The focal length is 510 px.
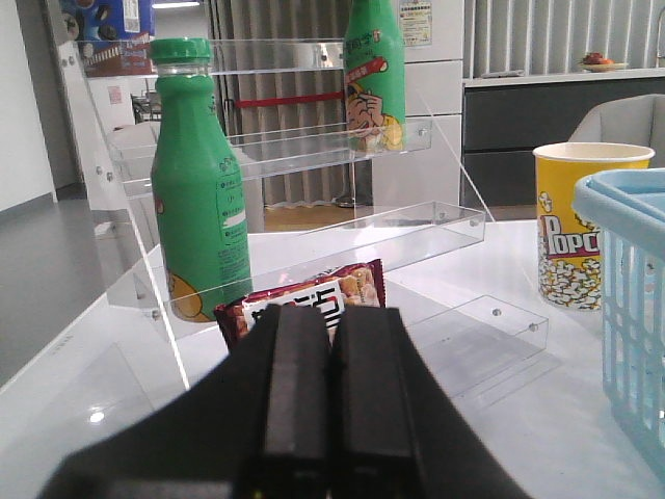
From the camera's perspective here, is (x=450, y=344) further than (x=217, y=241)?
Yes

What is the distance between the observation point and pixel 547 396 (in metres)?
0.437

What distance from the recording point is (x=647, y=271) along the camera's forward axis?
31.1 centimetres

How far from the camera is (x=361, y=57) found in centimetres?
50.8

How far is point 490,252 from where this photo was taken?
78.6cm

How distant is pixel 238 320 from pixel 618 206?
10.05 inches

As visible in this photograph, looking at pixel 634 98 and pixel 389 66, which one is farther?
pixel 634 98

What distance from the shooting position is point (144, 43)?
1.494 feet

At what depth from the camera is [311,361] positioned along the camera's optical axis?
9.3 centimetres

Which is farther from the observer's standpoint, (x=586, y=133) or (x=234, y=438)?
(x=586, y=133)

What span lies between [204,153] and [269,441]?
0.999 ft

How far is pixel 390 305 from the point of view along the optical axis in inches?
24.73

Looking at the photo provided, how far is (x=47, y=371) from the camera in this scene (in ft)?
1.708

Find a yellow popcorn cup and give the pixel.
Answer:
(582, 224)

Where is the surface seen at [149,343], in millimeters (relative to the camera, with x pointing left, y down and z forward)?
(205, 130, 569)

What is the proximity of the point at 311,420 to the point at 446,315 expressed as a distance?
534 mm

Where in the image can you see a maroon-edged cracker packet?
[312, 301]

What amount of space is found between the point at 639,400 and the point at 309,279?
0.250 metres

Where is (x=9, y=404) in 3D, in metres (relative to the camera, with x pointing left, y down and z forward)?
(0.294, 0.162, 0.466)

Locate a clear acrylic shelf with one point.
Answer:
[312,234]
